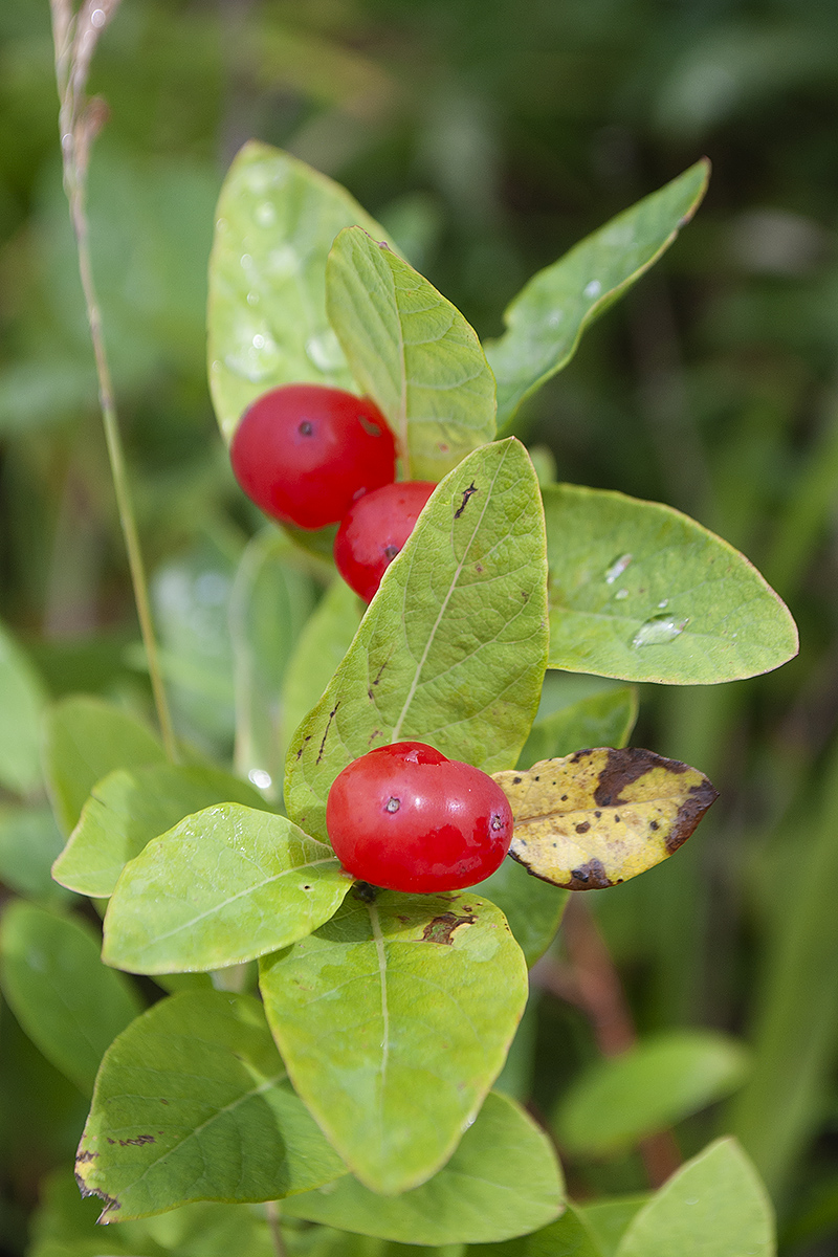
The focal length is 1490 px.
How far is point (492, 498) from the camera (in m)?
0.075
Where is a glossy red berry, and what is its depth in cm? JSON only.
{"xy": [417, 819], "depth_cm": 7.2}
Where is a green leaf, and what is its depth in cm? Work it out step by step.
Location: (440, 639)
Edge pixels: (323, 835), (534, 472)
Size in the image = √((534 − 323)² + (835 − 472)²) = 420 px
True size ≈ 2.2 cm
Depth = focal length × true size / size in the image = 1490 × 2.2 / 420 = 7.8 cm
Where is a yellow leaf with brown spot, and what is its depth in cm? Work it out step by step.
Location: (602, 815)
Edge pixels: (514, 832), (718, 794)
Size in the image = √((718 − 514)² + (832 − 794)²) = 208 px
True size ≈ 1.1 cm
Depth = focal length × true size / size in the image = 1490 × 1.1 / 208 = 7.9 cm
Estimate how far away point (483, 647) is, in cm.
7.9
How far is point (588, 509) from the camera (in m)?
0.090
